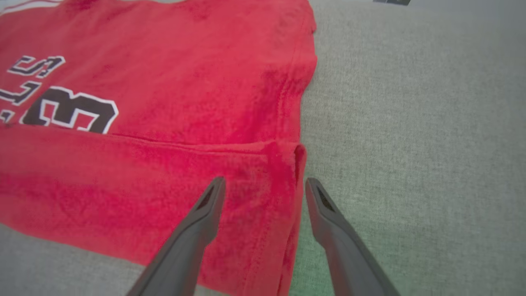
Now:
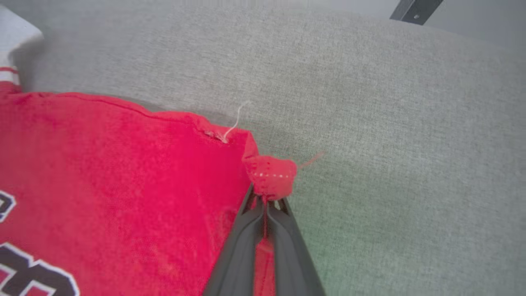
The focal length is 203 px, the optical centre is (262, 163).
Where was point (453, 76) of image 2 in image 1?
[423, 25]
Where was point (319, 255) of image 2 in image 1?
[332, 159]
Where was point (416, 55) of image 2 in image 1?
[389, 13]
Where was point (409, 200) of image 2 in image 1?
[406, 110]
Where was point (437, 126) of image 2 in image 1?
[418, 57]
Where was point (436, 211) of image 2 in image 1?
[432, 118]
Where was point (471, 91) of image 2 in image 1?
[440, 34]
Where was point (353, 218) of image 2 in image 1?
[358, 126]
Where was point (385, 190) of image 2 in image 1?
[383, 103]
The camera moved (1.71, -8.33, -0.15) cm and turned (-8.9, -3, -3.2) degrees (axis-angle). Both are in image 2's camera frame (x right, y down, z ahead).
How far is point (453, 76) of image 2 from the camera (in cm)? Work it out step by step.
Same point in image 1: (423, 25)
Lens distortion: too large to triangulate
Depth: about 16.6 cm
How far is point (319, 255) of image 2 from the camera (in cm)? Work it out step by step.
Same point in image 1: (332, 159)
Lens distortion: small
With the camera's turn undone = (332, 159) rotated by (8.9, 3, 3.2) degrees = (346, 131)
Shift in y = 131 - 255 = -124 px
Pixels from centre = 131 - 163 = -32 px
Depth = (focal length * move down - pixels from centre * move ahead) / shift = (203 * (-8.33) - (-32) * (-0.15)) / (-124) = (-1690.99 - 4.8) / (-124) = -1695.79 / (-124) = 13.7 cm
